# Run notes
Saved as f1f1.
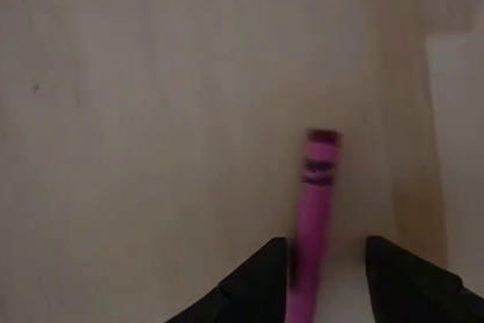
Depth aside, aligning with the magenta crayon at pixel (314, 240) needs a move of 0.6 centimeters left and 0.6 centimeters up.
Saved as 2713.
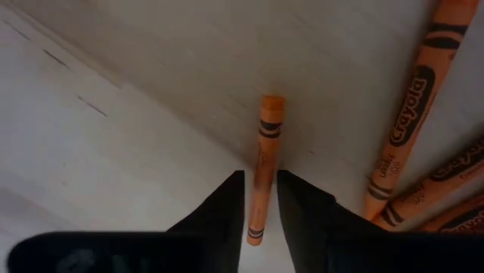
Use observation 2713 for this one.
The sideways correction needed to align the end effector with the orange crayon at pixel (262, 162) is 0.2 centimeters left.
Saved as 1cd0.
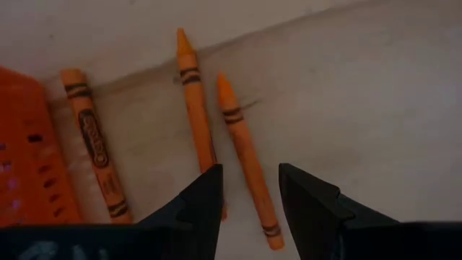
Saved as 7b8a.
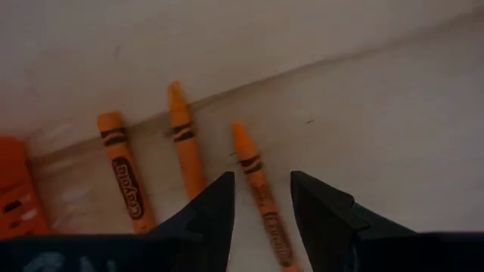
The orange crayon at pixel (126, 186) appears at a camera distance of 11.0 centimeters.
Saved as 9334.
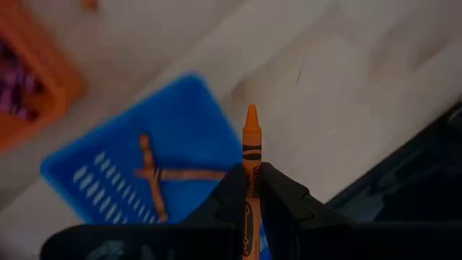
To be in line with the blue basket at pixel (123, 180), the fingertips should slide 10.2 centimeters left.
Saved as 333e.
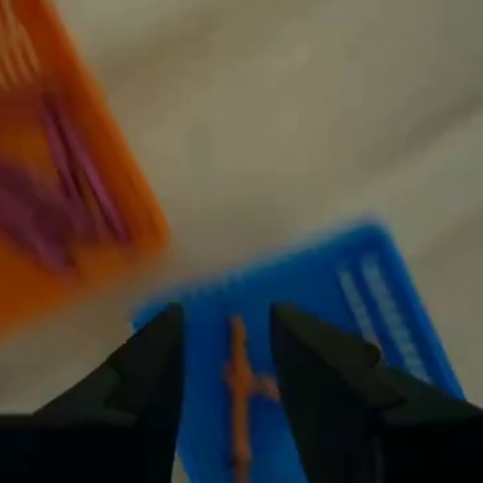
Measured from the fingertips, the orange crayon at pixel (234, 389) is 12.1 centimeters away.
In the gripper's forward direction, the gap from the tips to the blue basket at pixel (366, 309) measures 8.3 centimeters.
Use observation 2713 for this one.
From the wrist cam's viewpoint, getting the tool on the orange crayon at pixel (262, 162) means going up.
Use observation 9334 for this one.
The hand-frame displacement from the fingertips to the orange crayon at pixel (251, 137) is 0.2 centimeters left, 2.0 centimeters up and 0.6 centimeters back.
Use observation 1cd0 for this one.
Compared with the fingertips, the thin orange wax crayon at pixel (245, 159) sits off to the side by 0.4 centimeters left.
